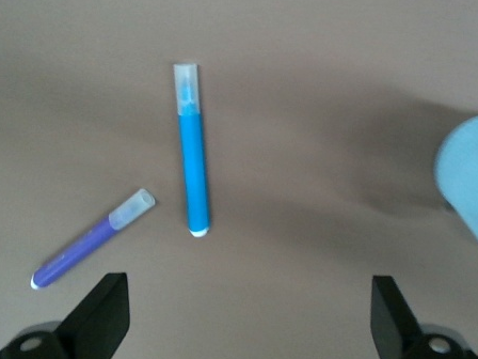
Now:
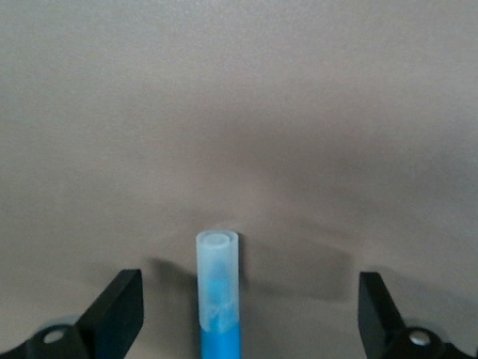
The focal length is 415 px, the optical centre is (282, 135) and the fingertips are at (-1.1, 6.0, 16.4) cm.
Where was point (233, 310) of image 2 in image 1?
[196, 105]
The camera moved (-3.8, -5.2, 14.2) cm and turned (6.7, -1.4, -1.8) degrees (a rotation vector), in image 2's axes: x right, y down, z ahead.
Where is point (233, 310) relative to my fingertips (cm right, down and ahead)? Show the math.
Same point in image 1: (196, 105)
Lens distortion: small
With the camera's turn undone = (196, 105) rotated by (-6.7, 1.4, 1.8) degrees = (207, 151)
Parallax in y = 151 − 310 = -159 px
Pixels from centre = 151 − 135 = 16 px
Depth = (focal length × move down − pixels from centre × move ahead) ÷ parallax = (415 × (-5.2) − 16 × 14.2) ÷ (-159) = (-2158 − 227.2) ÷ (-159) = -2385.2 ÷ (-159) = 15.0 cm
Right of the camera = (x − centre x) × depth ÷ focal length = (233 − 282) × 15.0 ÷ 415 = -1.8 cm
Down from the camera = (y − centre y) × depth ÷ focal length = (310 − 135) × 15.0 ÷ 415 = 6.3 cm
Offset = (right, down, depth) − fingertips = (-1.8, 6.3, 15.0) − (-1.1, 6.0, 16.4) = (-0.7, 0.3, -1.4) cm
If I closed now, would that point be between the fingertips? yes
